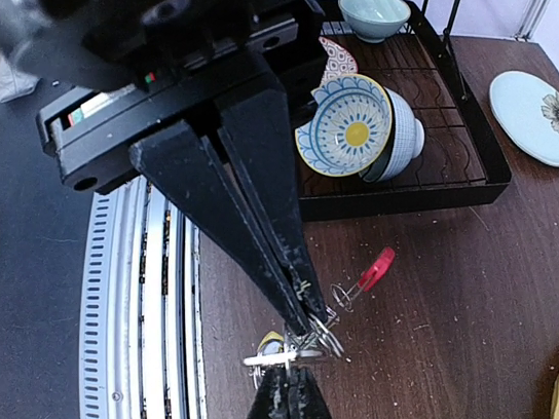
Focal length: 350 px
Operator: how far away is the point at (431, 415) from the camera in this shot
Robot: 30.7 centimeters
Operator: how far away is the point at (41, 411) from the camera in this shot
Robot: 31.2 centimeters
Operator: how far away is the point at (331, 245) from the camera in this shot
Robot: 39.5 centimeters
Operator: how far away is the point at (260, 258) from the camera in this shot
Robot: 10.1 centimeters
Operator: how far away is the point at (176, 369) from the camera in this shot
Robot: 34.3 centimeters
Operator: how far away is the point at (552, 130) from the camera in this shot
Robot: 44.6 centimeters
